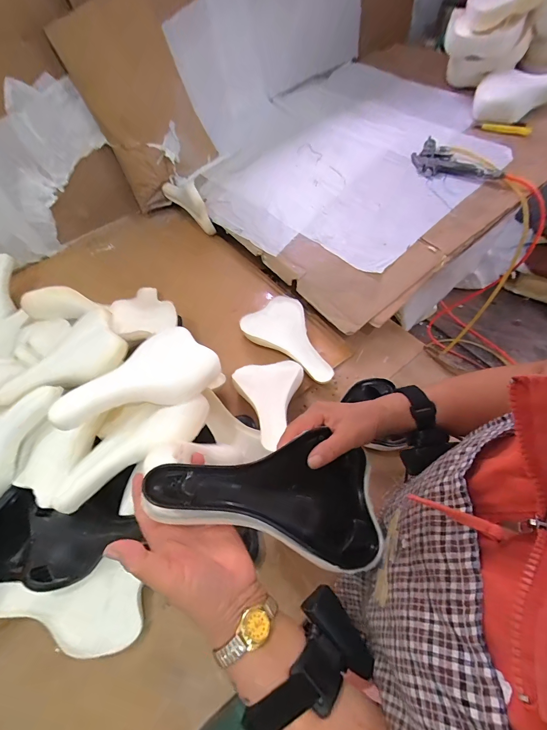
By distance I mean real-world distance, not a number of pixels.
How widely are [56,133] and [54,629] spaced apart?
109.7 cm

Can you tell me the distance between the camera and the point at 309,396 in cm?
68.2

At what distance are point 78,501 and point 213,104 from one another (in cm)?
141.3

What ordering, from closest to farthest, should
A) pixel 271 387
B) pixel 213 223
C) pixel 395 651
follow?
pixel 395 651, pixel 271 387, pixel 213 223

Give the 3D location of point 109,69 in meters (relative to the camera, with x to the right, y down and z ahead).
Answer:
(-0.507, -0.909, 1.007)

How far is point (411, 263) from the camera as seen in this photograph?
0.722 metres

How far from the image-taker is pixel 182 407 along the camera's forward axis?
1.704 ft

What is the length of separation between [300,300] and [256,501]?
1.735 ft

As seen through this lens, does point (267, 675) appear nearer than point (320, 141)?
Yes

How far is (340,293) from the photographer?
72.6 centimetres

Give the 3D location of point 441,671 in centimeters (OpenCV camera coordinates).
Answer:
(9.9, 18.1, 19.3)

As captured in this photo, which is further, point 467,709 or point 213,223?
point 213,223

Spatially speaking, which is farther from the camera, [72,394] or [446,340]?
[446,340]

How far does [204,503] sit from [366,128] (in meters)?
1.118

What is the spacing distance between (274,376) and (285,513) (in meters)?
0.351

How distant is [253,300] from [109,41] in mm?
888

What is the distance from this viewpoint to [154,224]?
1.041 meters

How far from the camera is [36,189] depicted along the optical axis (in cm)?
90.5

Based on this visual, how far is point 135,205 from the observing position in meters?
1.053

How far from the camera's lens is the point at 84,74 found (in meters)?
1.036

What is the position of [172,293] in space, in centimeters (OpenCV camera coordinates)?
(-26.9, -19.1, 87.0)

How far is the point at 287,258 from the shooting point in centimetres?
79.2

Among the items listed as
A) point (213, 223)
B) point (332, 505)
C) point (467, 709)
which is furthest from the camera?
point (213, 223)
